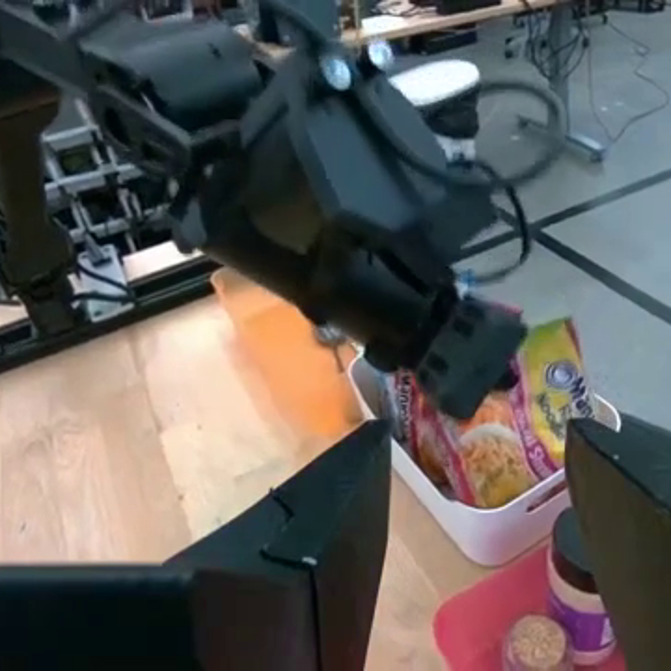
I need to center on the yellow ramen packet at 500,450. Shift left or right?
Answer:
right
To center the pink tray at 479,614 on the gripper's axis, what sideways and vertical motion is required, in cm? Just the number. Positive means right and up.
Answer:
[+2.6, -22.8]
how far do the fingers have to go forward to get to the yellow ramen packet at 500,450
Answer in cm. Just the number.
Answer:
27.0
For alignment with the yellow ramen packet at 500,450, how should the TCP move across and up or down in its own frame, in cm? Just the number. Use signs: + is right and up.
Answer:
[+4.6, -16.3]
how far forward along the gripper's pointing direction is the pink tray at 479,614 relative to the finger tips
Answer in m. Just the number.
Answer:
0.187
